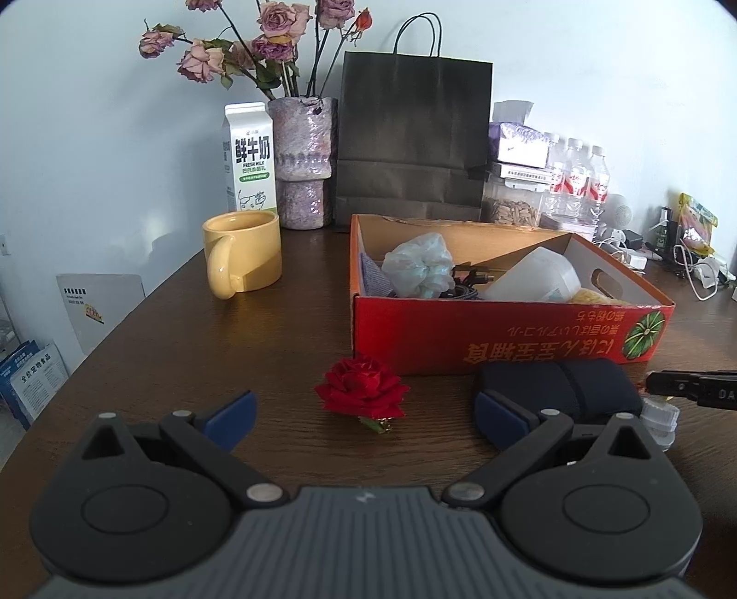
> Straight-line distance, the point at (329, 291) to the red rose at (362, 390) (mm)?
About 197 millimetres
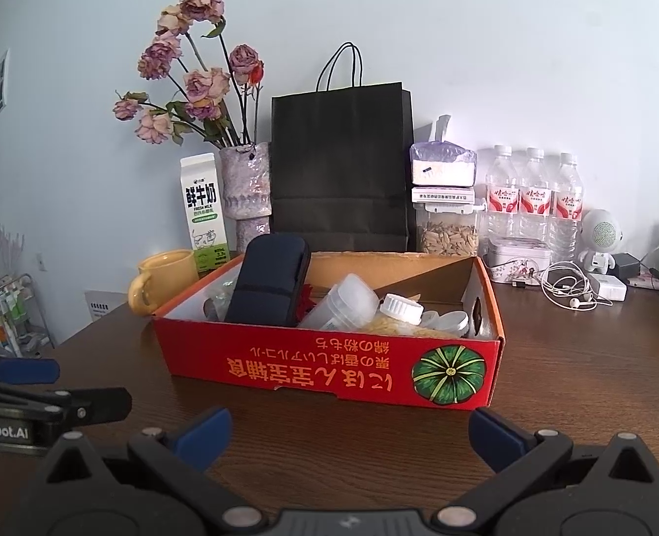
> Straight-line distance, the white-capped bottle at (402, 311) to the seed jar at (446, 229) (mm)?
About 304 millimetres
